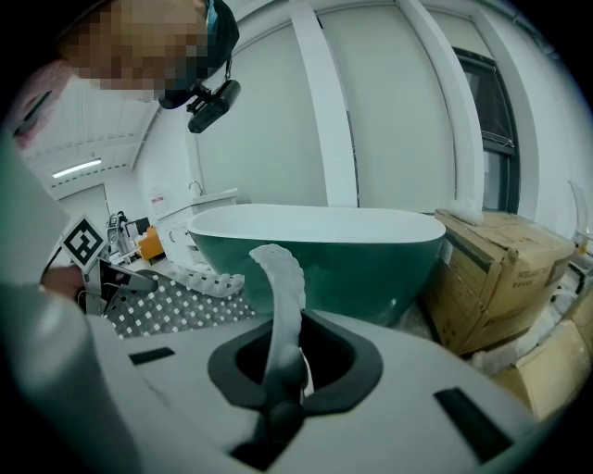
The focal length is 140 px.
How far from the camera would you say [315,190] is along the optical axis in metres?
1.114

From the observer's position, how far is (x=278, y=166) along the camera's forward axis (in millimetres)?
1158

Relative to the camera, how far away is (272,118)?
100.9cm

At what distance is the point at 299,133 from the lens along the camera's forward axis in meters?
0.985

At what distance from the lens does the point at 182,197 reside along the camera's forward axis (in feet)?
5.566

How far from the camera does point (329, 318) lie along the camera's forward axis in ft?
0.278

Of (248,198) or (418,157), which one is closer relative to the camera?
(418,157)

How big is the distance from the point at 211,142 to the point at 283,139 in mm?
1039

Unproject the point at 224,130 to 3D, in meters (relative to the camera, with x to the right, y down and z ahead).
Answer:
(-0.843, -1.227, 1.229)

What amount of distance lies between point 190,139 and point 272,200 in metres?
1.442

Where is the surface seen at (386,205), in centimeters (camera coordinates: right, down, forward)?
(65.1, -25.4, 93.5)

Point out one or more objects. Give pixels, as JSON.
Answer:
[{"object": "green bathtub", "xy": [352, 249]}]

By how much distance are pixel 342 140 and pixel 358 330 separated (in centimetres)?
103.5

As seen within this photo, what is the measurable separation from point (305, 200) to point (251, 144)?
2.573ft

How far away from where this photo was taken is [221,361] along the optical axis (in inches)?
1.69

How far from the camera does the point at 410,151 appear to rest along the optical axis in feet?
2.404

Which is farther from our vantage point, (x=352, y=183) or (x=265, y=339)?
(x=352, y=183)
